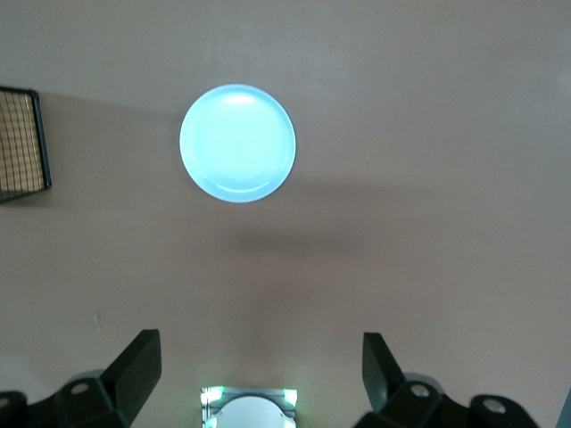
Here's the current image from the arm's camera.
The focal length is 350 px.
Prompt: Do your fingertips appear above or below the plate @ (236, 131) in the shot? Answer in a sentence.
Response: In the shot, the fingertips are below the plate @ (236, 131).

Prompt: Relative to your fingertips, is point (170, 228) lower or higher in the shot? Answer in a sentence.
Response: Point (170, 228) is higher in the shot.

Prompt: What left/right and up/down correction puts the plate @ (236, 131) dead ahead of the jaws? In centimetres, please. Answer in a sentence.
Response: It needs 6.8 cm to the left and 14.9 cm up.

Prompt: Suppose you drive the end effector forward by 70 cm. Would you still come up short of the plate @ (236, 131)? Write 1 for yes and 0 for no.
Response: 0

